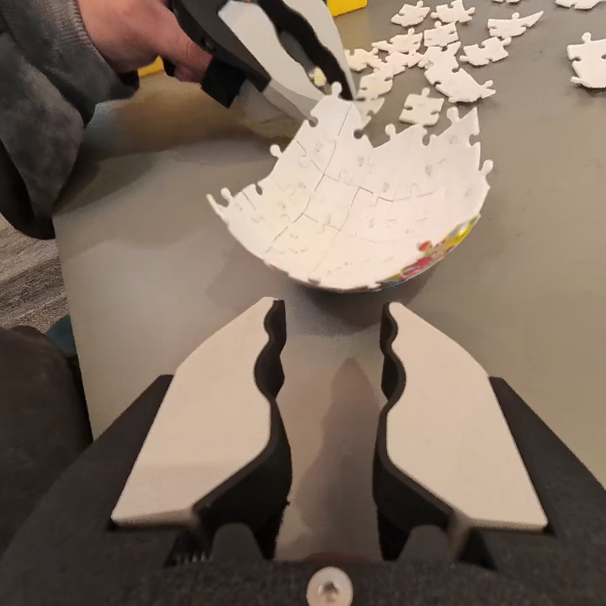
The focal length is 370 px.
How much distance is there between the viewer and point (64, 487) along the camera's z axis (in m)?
0.067

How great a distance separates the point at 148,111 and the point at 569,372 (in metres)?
0.393

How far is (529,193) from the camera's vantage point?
0.704ft

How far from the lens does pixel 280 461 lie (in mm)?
74

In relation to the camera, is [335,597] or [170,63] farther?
[170,63]

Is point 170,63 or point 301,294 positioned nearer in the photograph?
point 301,294

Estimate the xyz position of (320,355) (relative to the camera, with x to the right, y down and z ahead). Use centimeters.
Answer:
(1.1, 2.8, 19.0)

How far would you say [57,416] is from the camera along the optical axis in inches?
7.99

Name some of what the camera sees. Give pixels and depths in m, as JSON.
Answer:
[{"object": "half-built puzzle ball", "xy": [361, 209], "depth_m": 0.214}, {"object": "grey table", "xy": [586, 372], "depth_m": 0.152}]

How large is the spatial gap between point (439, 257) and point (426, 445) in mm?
108

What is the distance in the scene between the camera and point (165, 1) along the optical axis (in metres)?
0.252

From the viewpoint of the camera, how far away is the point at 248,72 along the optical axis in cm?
24.4

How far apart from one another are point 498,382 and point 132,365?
0.194 meters

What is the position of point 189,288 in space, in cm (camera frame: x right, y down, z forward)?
(-6.8, -0.7, 23.8)

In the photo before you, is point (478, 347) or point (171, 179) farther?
point (171, 179)

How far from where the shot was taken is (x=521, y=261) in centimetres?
19.1

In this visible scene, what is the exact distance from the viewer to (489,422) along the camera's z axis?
7.5 cm

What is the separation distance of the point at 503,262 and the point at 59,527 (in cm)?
20.8
